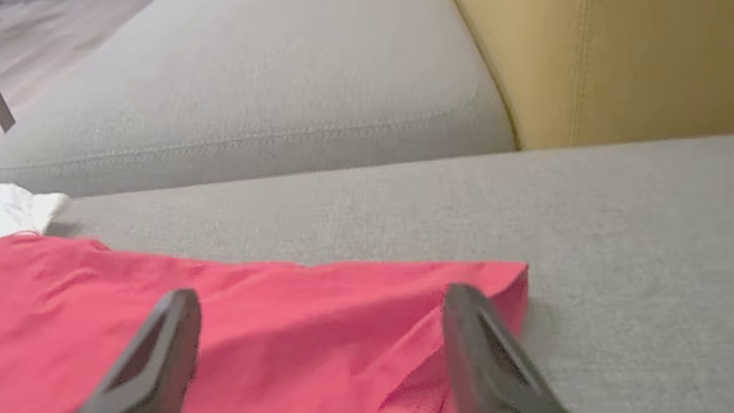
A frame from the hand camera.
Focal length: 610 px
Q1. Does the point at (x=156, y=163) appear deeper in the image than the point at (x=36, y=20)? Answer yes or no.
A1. no

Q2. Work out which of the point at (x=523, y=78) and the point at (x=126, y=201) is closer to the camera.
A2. the point at (x=126, y=201)

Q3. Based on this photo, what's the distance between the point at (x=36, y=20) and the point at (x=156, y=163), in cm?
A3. about 308.8 centimetres

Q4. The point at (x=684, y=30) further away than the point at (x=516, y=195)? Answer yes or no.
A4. yes

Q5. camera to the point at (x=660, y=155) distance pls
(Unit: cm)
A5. about 38.4 centimetres

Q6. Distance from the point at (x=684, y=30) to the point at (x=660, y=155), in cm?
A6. about 13.3 centimetres

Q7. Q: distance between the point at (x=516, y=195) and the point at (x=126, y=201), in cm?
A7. about 25.2 centimetres

